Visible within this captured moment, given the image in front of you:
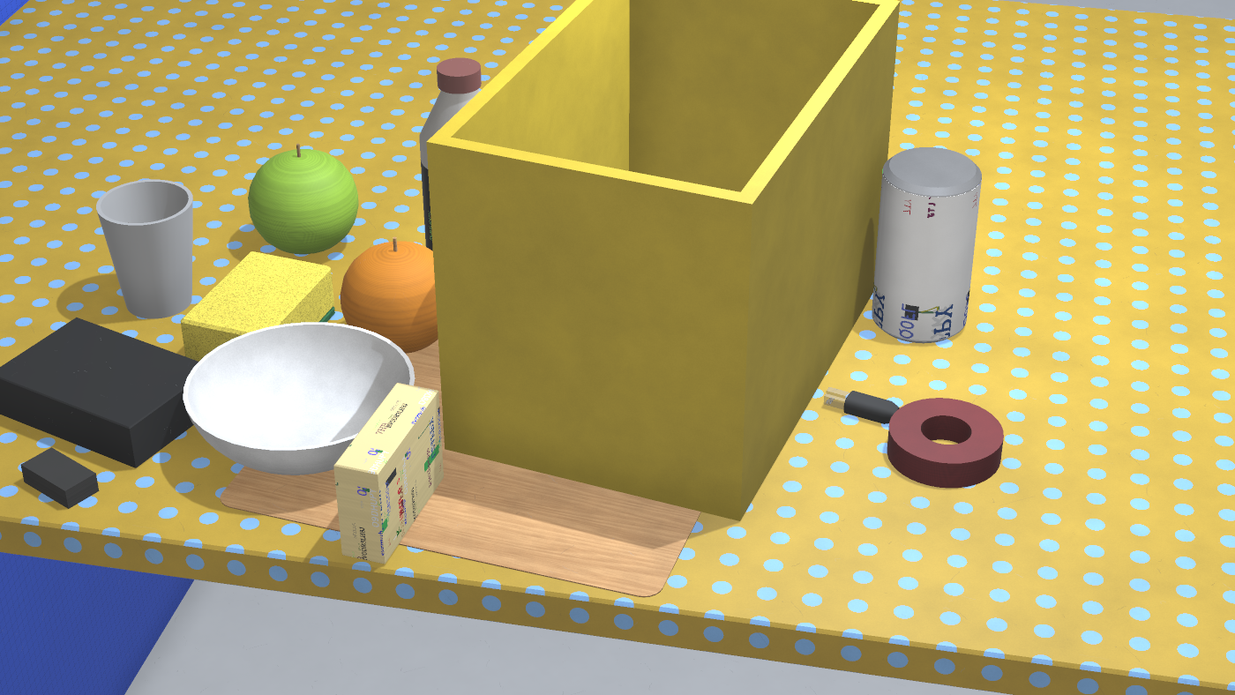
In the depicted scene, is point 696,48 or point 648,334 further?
point 696,48

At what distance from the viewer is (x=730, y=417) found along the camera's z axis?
3.958 ft

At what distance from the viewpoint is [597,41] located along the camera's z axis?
138.3 cm

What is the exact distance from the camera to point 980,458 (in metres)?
1.268

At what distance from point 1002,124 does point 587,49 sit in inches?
18.49

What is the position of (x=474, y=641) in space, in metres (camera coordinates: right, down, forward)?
(-0.168, 0.344, 2.395)

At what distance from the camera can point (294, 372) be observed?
1352 mm

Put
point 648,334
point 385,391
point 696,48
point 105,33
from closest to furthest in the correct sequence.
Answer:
point 648,334 < point 385,391 < point 696,48 < point 105,33

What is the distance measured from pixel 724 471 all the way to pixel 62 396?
1.402ft

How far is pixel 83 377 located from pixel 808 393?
1.547 feet

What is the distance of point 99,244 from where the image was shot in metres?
1.530

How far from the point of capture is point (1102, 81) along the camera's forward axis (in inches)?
69.35

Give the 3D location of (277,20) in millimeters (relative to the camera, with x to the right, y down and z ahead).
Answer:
(-311, -299, 1873)

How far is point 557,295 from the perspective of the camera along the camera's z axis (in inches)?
47.61

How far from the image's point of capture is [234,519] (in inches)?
49.14

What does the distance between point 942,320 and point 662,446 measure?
0.872 ft

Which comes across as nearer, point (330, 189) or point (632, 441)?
point (632, 441)
